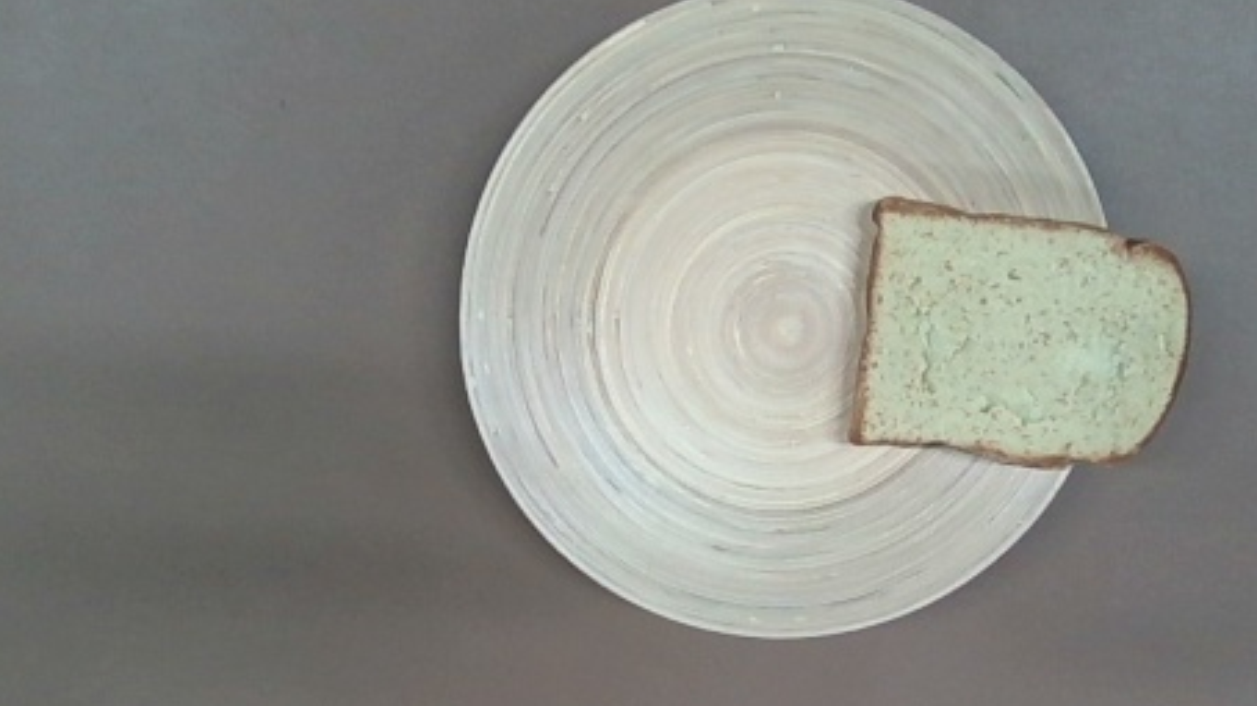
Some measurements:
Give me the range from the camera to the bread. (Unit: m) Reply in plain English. Close to 0.485 m.
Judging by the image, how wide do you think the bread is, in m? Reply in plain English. I'd say 0.141 m.
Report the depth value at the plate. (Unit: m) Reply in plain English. Somewhere near 0.526 m.
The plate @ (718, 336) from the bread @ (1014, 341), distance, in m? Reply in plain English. 0.140 m
